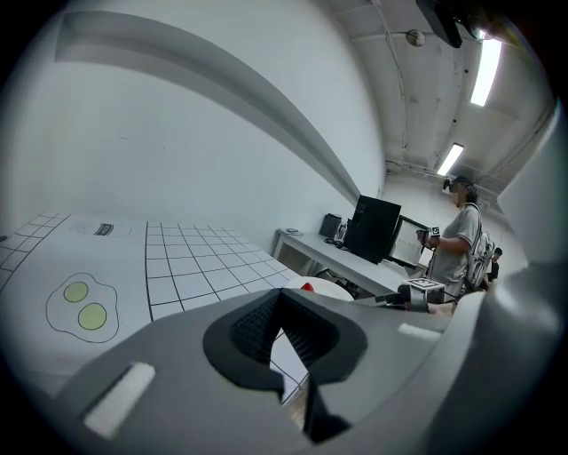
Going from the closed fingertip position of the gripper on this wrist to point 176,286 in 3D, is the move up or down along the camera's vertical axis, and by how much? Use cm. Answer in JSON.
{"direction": "down", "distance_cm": 5.9}

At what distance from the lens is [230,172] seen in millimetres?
625

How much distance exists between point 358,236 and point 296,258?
0.663 metres

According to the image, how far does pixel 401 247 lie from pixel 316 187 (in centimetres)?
104.9

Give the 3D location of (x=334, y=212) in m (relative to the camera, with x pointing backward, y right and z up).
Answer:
(-1.696, 0.670, 0.179)

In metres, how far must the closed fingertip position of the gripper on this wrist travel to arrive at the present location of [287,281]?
0.268

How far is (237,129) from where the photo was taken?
560mm

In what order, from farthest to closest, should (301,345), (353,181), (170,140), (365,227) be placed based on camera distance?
(353,181) > (365,227) > (170,140) > (301,345)

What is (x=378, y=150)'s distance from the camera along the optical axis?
7.033ft

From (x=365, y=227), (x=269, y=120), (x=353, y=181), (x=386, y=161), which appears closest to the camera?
(x=269, y=120)

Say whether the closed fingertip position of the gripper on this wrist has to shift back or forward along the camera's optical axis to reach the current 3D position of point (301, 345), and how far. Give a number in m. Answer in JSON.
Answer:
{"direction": "back", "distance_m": 0.033}

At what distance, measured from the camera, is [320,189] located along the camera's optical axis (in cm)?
128.6

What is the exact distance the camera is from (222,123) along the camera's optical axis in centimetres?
49.9

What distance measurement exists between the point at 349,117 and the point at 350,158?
1.378 ft

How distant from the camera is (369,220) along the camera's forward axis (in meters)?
0.958

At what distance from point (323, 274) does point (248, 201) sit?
1.957 meters

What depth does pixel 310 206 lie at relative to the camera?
1243 millimetres

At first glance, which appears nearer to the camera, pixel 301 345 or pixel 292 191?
pixel 301 345

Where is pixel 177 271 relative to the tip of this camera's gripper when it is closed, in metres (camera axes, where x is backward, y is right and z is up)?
(-0.125, -0.236, -0.044)

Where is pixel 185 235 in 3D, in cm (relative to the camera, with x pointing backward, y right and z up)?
(-40.3, -34.0, -3.0)

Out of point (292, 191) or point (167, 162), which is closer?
point (167, 162)

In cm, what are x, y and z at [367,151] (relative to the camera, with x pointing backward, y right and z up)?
(-165.2, 126.2, 111.9)

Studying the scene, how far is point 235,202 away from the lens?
2.305 ft

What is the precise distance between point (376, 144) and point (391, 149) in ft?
3.898

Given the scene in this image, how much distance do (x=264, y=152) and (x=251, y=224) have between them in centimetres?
44.5

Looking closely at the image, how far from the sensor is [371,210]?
953mm

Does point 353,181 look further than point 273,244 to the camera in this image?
Yes
